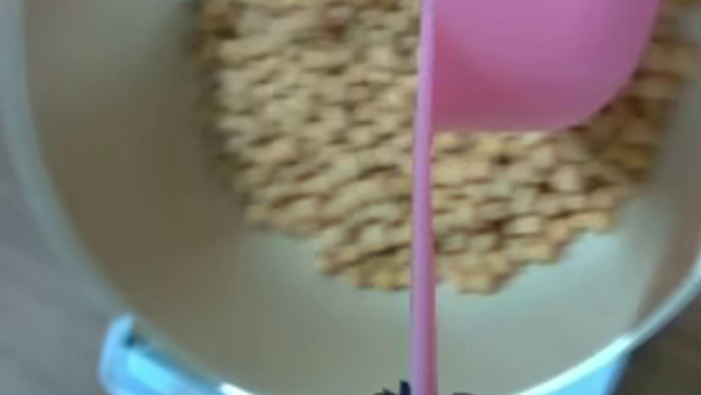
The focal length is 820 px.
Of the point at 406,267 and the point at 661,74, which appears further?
the point at 406,267

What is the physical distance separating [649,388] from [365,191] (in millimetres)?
107

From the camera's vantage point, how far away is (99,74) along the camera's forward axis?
0.680 ft

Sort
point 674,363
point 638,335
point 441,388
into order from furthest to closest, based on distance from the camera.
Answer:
point 674,363, point 441,388, point 638,335

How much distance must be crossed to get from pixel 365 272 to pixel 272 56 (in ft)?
0.20

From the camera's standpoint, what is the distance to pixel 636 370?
240mm

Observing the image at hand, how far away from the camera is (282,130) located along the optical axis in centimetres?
21.4

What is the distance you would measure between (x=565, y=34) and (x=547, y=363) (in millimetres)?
70

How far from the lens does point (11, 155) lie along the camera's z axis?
1.046 ft

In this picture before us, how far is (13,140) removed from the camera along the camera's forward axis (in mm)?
318

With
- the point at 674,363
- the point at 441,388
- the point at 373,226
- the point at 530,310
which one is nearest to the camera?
the point at 441,388

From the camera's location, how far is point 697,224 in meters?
0.15

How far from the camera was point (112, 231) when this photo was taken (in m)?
0.19

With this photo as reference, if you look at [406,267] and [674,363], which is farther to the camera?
[674,363]

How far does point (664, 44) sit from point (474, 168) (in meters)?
0.06

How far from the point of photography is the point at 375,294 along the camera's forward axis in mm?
212

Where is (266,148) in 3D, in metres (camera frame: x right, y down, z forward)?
(-0.021, -0.013, 0.217)

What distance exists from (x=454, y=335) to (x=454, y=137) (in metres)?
0.05

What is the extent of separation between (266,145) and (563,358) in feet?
0.33

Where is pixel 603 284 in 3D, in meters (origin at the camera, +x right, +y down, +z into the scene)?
(0.054, 0.019, 0.173)

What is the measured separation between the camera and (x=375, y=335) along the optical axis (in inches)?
7.71

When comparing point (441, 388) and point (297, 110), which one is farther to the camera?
point (297, 110)

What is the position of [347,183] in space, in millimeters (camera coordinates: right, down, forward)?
(0, -4, 207)
